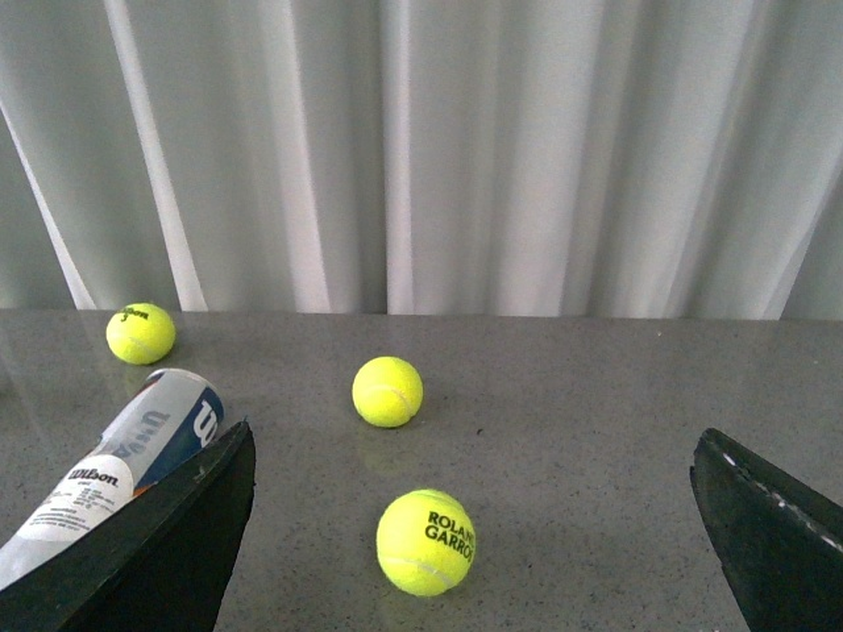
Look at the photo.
Estimate the distance from the fingertips to the can at <125, 461>.
a: 23.9 centimeters
b: 15.7 centimeters
c: 36.5 centimeters
d: 55.7 centimeters
=> c
